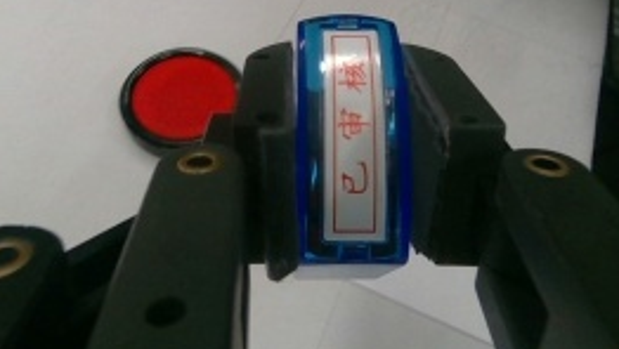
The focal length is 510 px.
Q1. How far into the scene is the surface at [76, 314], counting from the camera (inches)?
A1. 2.6 inches

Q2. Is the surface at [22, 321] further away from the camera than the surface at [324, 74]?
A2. no

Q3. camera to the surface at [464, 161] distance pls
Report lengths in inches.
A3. 3.3 inches

